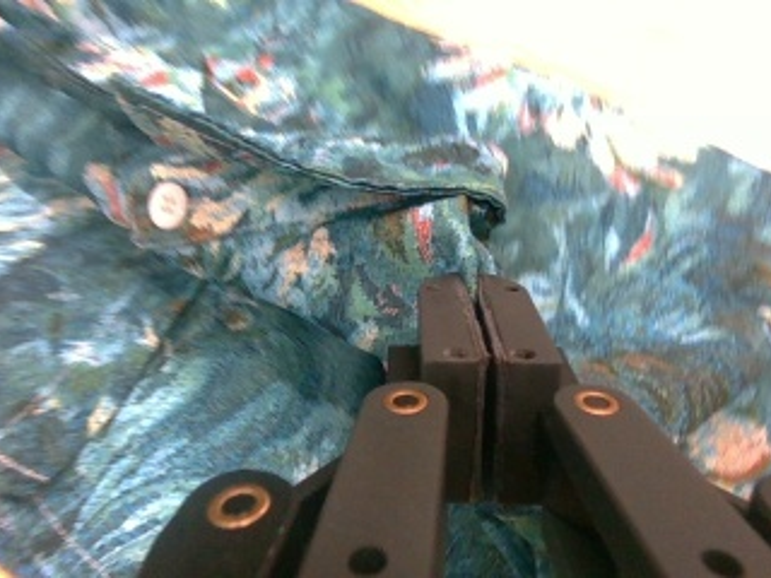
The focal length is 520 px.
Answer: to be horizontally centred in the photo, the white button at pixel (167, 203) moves right.
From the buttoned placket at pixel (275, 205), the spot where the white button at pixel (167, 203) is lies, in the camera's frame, 3.5 centimetres to the left, 0.2 centimetres up and 0.7 centimetres forward.
